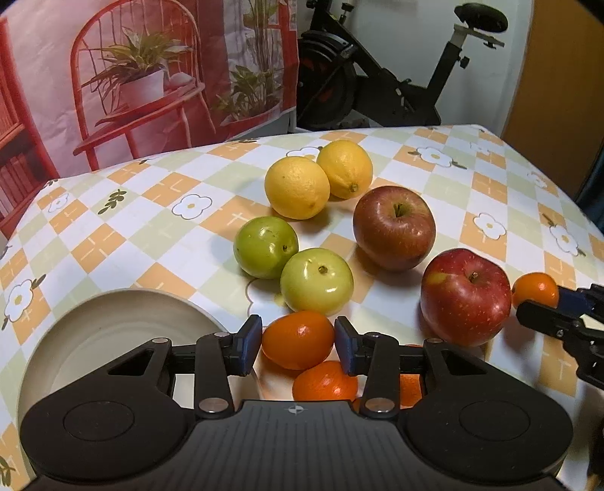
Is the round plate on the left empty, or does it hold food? It appears empty
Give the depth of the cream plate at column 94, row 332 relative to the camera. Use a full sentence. The z-distance from the camera to the cream plate at column 94, row 332 is 17.1 centimeters.
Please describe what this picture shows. A black robotic gripper grasps a small orange fruit above a table with a floral checked cloth, where lemons, apples, green fruits and a pale plate are set out, while a second gripper holds another orange fruit at the right.
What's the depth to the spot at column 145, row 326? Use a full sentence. The spot at column 145, row 326 lies at roughly 18.0 centimeters from the camera.
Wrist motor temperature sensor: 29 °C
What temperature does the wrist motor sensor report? 29 °C
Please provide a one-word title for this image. Fruit
